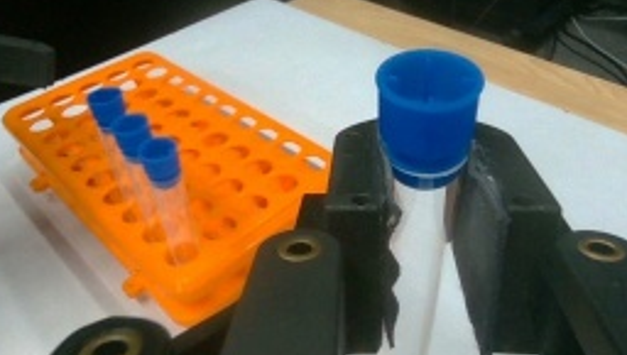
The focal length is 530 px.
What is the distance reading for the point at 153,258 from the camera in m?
0.280

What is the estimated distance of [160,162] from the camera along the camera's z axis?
0.232 metres

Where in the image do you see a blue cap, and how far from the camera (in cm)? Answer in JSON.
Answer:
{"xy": [424, 140], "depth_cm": 7.3}

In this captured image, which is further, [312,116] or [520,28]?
[520,28]

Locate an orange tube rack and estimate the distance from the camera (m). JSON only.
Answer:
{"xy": [204, 150], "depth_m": 0.344}

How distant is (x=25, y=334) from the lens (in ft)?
1.037

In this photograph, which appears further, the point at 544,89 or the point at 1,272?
the point at 544,89

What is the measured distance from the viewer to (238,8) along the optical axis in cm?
62.7

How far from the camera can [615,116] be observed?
42.4cm

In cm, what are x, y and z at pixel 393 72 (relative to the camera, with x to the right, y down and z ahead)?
(1.1, -1.5, 7.3)

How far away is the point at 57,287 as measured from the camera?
33.9 cm

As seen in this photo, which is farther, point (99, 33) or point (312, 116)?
point (99, 33)

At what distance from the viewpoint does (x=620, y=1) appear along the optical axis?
6.114 feet

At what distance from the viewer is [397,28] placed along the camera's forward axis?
58.4cm

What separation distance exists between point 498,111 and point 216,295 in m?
0.264

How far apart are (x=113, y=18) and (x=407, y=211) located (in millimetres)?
1206

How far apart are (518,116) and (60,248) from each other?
13.43 inches

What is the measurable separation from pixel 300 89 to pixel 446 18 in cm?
124.6

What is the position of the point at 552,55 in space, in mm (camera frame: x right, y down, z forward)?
(777, -397, 1637)
